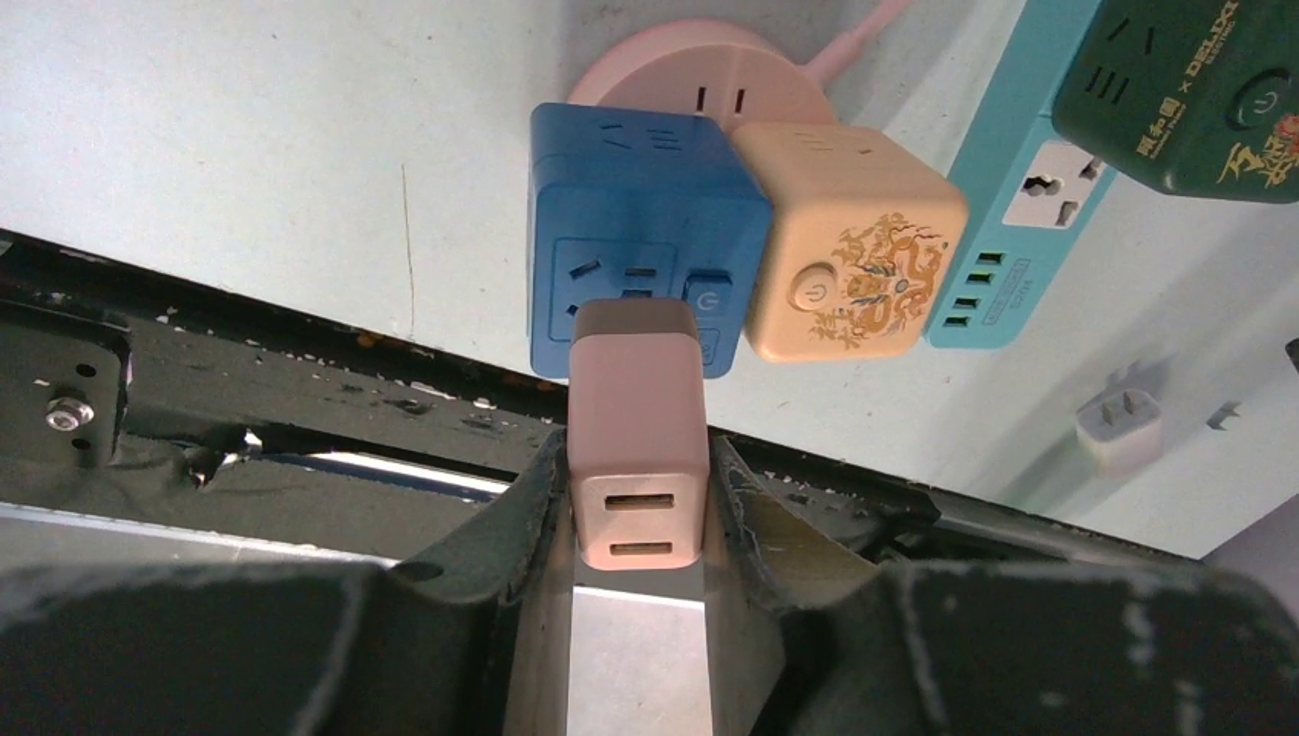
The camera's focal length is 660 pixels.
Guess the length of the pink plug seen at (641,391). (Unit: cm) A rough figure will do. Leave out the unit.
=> 6
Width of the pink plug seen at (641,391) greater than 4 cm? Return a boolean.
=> false
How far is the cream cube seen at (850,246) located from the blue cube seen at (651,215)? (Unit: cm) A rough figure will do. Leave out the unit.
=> 6
